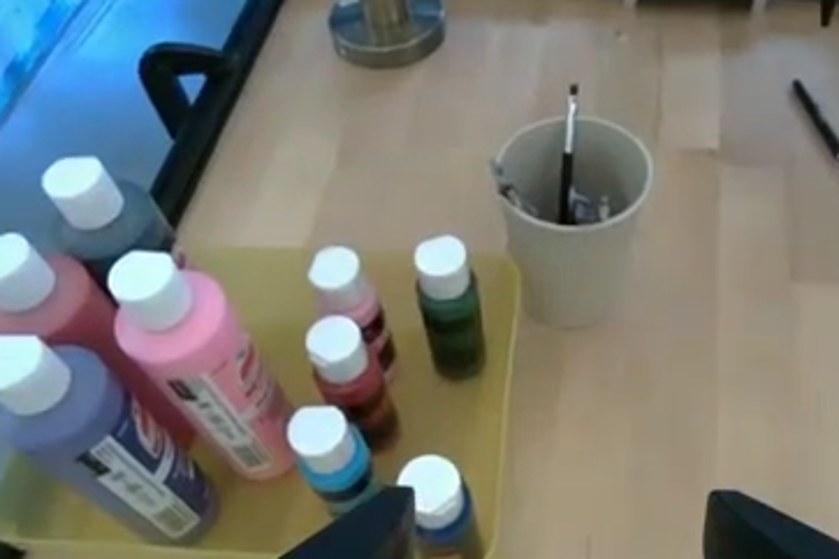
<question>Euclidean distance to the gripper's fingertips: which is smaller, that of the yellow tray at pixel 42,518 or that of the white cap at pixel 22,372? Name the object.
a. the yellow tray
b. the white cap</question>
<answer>b</answer>
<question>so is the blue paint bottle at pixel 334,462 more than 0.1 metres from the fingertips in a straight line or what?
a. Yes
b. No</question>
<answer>a</answer>
